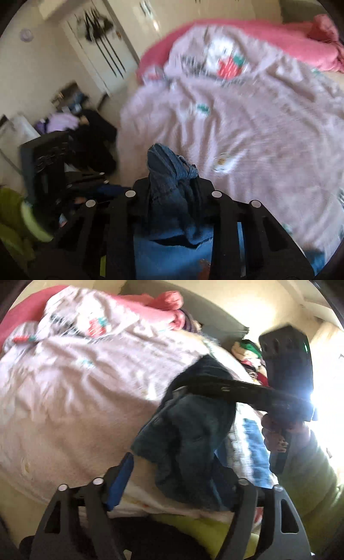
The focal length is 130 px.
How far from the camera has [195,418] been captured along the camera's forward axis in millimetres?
107

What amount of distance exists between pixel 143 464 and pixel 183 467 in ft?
0.20

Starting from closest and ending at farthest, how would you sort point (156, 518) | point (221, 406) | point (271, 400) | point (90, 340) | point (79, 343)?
point (271, 400) → point (221, 406) → point (156, 518) → point (79, 343) → point (90, 340)

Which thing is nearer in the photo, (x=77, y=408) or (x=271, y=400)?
(x=271, y=400)

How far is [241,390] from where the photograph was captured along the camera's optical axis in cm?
9.8

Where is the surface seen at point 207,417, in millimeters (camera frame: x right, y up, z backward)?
(30, 3, -105)

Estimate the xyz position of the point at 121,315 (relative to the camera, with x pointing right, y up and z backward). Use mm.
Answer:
(-169, 367, -323)

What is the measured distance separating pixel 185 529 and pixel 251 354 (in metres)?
2.05

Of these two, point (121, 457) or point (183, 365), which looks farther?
point (183, 365)

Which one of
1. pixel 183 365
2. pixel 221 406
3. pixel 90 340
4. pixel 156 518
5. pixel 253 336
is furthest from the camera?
pixel 253 336

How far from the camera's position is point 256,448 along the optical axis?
10.10 inches

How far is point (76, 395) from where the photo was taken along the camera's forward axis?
151mm

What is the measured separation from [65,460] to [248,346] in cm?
213.3

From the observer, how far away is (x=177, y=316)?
861 mm

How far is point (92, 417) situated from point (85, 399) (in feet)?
0.11

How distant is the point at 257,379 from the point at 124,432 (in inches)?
80.47

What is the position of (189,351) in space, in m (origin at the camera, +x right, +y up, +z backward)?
(0.076, 0.279, -0.470)

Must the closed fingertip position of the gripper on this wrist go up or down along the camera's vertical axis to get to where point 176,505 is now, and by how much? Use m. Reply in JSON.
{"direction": "down", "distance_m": 0.066}

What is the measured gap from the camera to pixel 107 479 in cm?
7.2

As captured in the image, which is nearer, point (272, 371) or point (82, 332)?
point (272, 371)

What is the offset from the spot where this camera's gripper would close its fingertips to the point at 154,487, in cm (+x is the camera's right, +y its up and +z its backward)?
(-1.8, -4.2, -0.9)

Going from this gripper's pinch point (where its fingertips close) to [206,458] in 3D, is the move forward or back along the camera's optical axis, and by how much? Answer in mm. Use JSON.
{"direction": "back", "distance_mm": 24}

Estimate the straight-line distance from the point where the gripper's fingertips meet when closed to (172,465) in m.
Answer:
0.01

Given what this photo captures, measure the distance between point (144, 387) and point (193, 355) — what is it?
33.0cm

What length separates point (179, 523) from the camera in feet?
0.39

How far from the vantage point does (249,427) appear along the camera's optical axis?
290mm

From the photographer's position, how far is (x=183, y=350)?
0.45 meters
